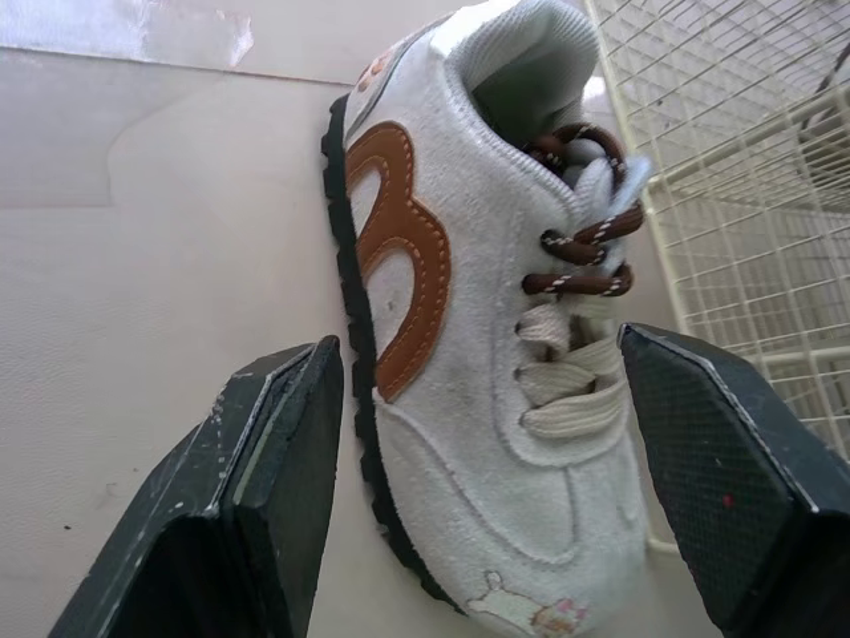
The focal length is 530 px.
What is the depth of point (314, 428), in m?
0.078
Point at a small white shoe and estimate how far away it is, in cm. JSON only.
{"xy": [477, 332], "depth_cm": 13.5}
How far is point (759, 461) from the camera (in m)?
0.061
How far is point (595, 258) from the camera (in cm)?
12.7
